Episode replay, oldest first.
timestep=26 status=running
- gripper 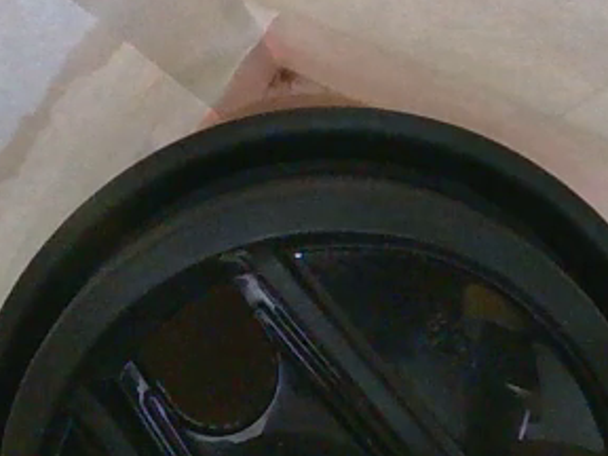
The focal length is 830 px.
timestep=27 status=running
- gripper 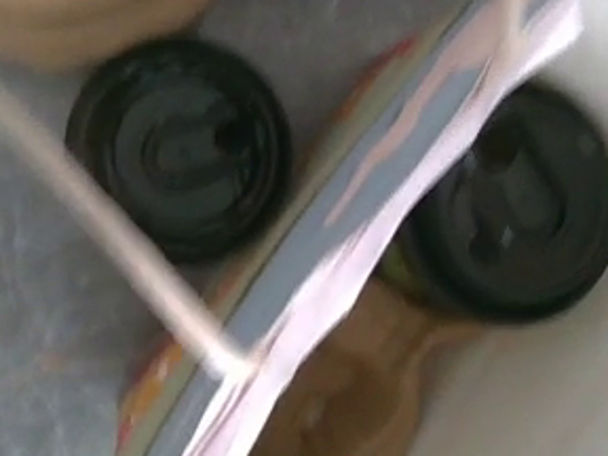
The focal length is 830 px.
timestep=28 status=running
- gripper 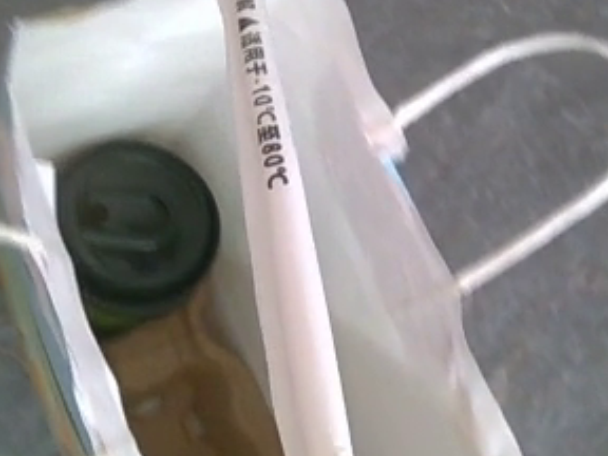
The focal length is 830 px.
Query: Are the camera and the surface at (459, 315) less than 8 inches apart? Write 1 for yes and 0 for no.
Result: 0
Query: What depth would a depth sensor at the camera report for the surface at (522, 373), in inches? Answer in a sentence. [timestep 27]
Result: I'd estimate 13.4 inches.
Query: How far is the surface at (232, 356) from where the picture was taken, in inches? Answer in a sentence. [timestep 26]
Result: The surface at (232, 356) sits about 3.3 inches away.
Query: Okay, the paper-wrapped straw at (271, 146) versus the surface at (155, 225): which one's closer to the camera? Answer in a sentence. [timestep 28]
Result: The paper-wrapped straw at (271, 146) is the nearer one.
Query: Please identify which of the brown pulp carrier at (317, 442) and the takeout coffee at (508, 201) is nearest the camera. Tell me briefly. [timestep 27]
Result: Going with the takeout coffee.
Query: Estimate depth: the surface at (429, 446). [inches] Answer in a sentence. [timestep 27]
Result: Its depth is about 14.4 inches.
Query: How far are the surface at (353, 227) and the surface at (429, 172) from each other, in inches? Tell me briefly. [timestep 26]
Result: Best guess: 0.6 inches.
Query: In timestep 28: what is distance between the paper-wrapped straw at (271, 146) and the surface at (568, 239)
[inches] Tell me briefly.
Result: Around 22.8 inches, point to point.
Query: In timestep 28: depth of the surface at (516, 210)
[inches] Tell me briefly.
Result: Maybe 25.7 inches.
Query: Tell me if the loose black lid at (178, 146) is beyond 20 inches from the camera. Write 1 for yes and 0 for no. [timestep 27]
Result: 0
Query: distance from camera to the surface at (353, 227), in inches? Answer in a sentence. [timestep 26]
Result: The surface at (353, 227) sits about 3.2 inches away.
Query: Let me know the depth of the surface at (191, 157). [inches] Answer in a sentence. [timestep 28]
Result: It's 18.5 inches away.
